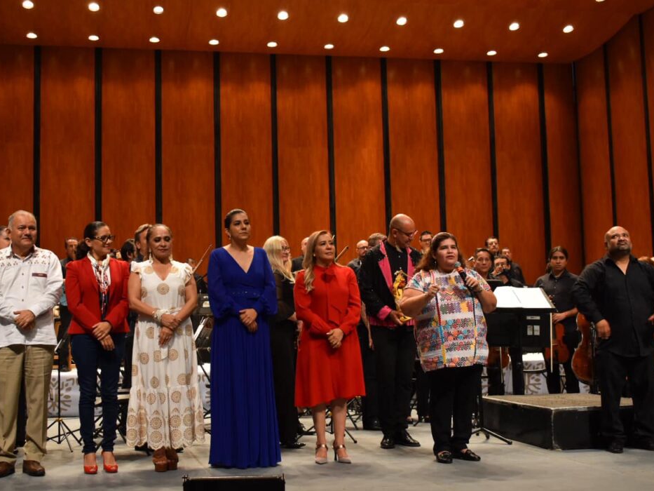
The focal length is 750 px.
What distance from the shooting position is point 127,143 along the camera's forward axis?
36.5 ft

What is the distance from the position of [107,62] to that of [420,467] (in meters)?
8.67

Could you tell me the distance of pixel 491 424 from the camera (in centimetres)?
602

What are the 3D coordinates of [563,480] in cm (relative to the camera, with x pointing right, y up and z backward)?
(128, -128, -418)

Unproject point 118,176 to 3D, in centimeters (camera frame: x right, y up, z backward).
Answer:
(-311, 103, -1106)

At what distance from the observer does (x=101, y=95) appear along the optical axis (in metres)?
11.1

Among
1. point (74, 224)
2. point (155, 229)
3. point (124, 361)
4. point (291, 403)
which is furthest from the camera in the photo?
point (74, 224)

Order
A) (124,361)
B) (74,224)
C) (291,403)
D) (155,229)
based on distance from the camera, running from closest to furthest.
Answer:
(155,229) → (291,403) → (124,361) → (74,224)

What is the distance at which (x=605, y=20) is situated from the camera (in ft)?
36.4

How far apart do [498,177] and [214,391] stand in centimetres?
873

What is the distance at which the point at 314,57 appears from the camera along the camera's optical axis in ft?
39.1

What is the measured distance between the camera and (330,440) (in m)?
5.82

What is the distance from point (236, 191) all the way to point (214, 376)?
7152 mm

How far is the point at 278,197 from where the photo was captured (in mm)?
11570

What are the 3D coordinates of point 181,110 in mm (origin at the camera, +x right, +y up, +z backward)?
(-2218, 2054, -11362)

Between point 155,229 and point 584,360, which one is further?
point 584,360

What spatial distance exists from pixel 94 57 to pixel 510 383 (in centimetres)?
752

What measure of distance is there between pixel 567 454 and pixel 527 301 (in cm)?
132

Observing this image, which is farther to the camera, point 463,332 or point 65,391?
point 65,391

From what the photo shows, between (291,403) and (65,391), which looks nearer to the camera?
(291,403)

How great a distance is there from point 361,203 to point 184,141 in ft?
9.45

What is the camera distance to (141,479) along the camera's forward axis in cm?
421

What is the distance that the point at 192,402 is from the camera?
4517 millimetres
